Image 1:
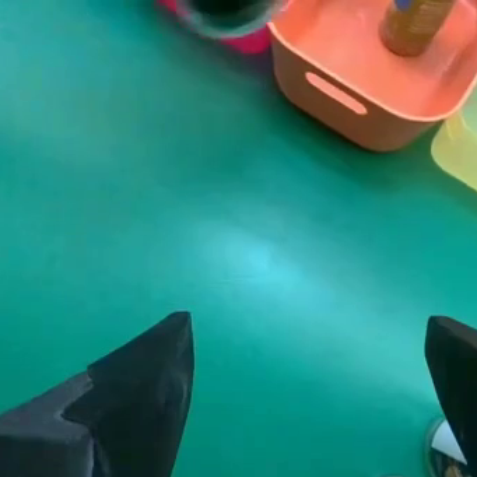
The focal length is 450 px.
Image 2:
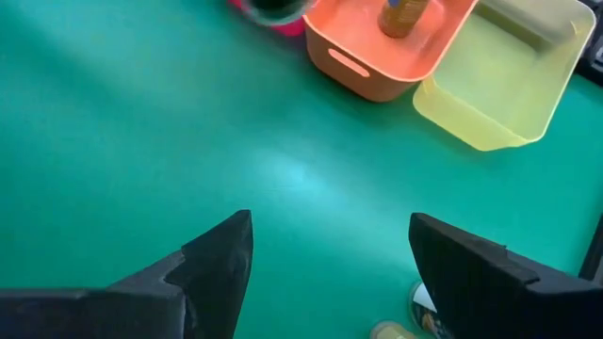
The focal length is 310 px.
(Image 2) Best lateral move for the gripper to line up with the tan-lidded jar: right.
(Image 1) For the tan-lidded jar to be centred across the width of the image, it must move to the left.
